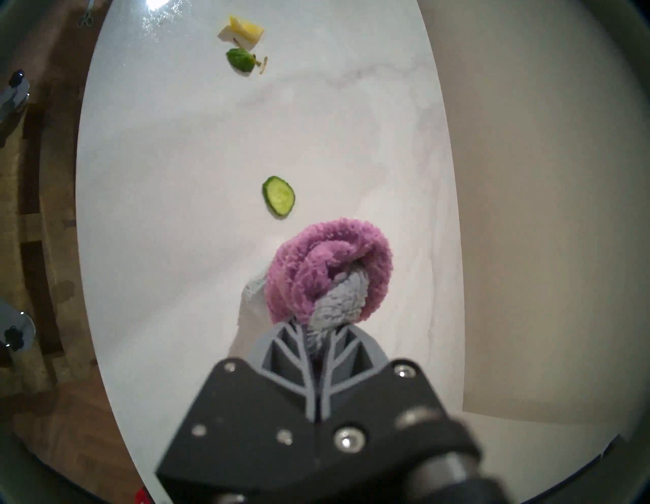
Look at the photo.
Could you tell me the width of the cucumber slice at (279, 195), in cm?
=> 3.1 centimetres.
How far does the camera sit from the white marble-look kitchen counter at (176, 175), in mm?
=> 135 millimetres.
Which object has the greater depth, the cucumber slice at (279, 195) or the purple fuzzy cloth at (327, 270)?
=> The cucumber slice.
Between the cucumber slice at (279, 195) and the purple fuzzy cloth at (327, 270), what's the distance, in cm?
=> 10.8 centimetres.
